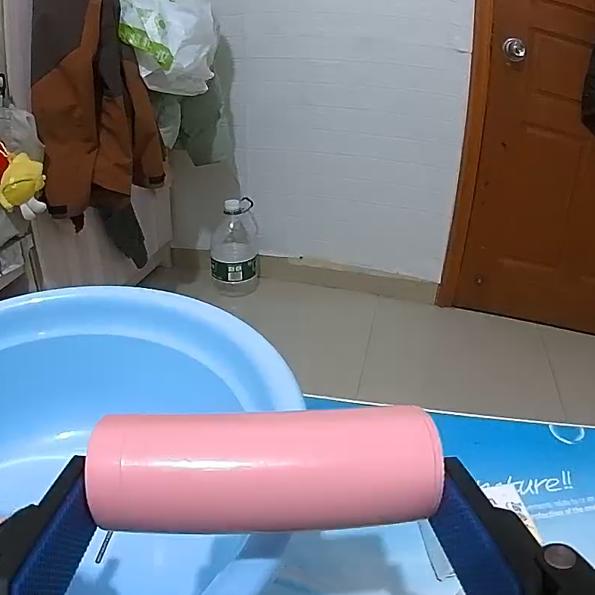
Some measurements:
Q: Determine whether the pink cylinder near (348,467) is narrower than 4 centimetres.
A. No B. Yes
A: B
